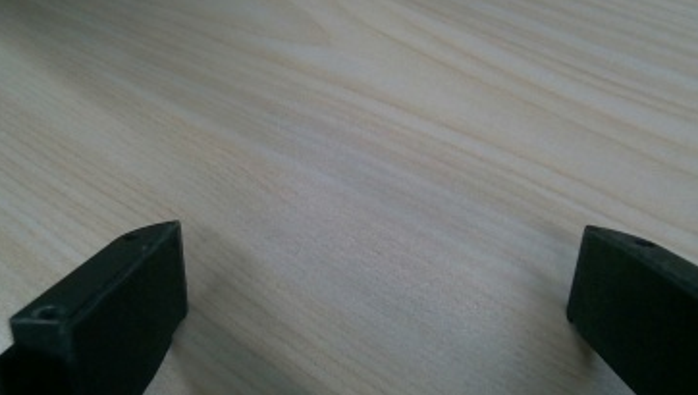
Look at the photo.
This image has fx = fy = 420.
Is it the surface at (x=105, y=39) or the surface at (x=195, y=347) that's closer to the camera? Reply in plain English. The surface at (x=195, y=347) is the nearer one.
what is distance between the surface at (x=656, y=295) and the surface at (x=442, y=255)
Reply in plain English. About 4.8 cm, straight-line.
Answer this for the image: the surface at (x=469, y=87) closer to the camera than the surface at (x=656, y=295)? No
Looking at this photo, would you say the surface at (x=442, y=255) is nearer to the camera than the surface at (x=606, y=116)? Yes
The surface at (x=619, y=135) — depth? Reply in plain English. Roughly 12.7 cm.
